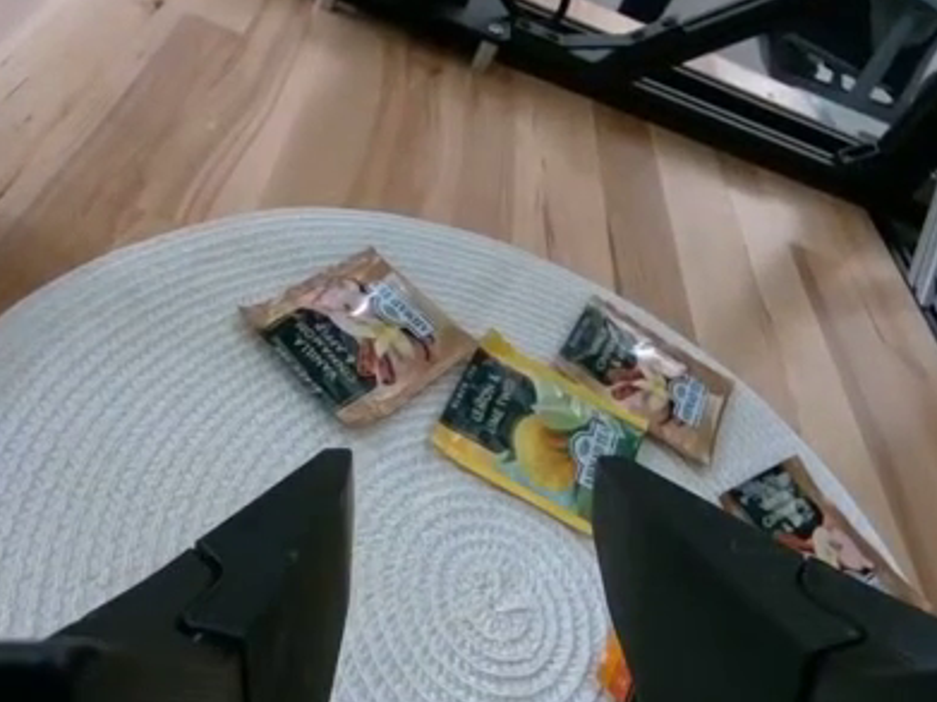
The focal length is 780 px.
[request] Verify: TCP axis passes within 25 mm of the packet at (358, 331). Write 1 for yes and 0 for no.
[reply] 0
[request] how far is the packet at (358, 331) in front of gripper along the direction its pointing
(in mm)
[reply] Approx. 187 mm
